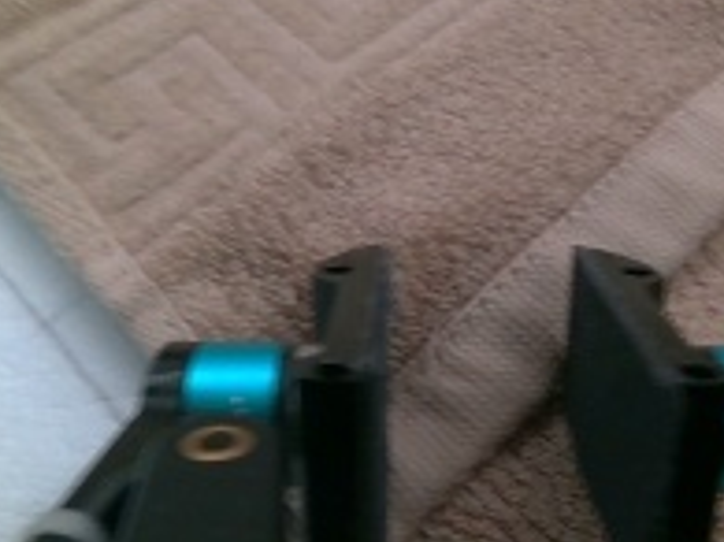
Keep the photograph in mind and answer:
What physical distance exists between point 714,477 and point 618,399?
13 mm

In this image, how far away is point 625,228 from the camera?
115 millimetres

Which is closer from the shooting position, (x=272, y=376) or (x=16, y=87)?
(x=272, y=376)

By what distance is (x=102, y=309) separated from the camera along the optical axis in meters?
0.108

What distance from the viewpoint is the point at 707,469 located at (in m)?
0.070

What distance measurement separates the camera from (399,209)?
0.375 ft

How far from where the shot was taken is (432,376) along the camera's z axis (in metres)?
0.097

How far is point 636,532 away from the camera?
0.076 m

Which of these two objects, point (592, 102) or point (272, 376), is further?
point (592, 102)

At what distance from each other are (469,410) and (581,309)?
1.8 cm

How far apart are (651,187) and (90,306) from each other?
0.084m

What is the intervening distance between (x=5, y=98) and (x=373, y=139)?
0.181 ft

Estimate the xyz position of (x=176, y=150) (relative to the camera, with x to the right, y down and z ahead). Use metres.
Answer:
(-0.027, -0.017, 0.118)

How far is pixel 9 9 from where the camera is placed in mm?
132

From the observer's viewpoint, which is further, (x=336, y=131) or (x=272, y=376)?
(x=336, y=131)

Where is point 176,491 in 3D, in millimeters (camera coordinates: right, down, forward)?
(-14, 17, 61)

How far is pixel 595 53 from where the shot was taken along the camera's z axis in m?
0.143
